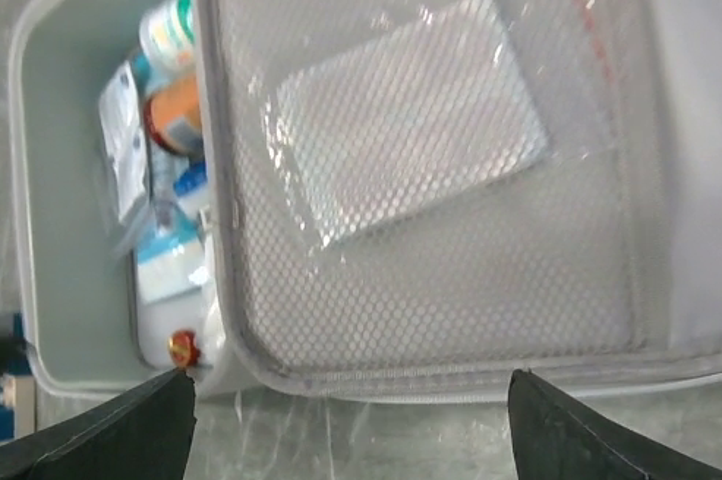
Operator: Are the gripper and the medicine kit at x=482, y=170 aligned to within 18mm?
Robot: no
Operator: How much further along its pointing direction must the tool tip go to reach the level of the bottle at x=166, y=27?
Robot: ~25.8cm
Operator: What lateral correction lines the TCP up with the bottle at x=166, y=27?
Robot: 11.7cm to the left
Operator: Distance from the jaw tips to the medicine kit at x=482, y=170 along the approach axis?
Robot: ~8.7cm
